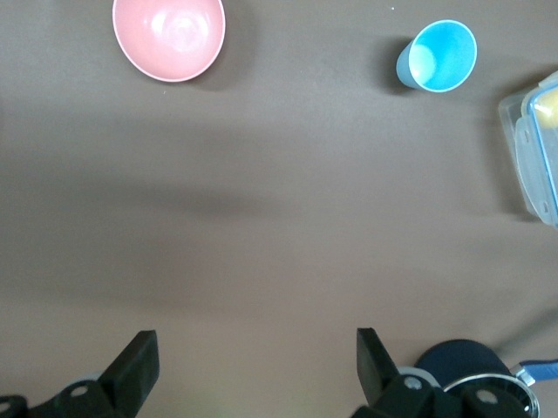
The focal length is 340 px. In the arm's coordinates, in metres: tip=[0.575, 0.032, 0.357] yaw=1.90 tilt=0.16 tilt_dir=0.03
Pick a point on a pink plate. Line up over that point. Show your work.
Pink plate: pixel (171, 38)
Where the gripper would land: (282, 186)
Gap right in the picture ≈ -0.146 m
Gap up in the picture ≈ 0.204 m
Picture right, in the arm's axes = (cos(yaw), sin(yaw)) = (cos(1.90), sin(1.90)) = (-0.323, 0.946)
Picture up, in the arm's axes = (-sin(yaw), cos(yaw)) = (-0.946, -0.323)
Move = gap right × picture right + gap up × picture up = -0.146 × (-0.323, 0.946) + 0.204 × (-0.946, -0.323) = (-0.146, -0.204) m
Target = tip + move = (0.575, 0.032) + (-0.146, -0.204) = (0.429, -0.172) m
Distance to move = √((-0.146)² + (-0.204)²) = 0.251 m
Already lined up (within 0.02 m)? 0.251 ≥ 0.02, so no
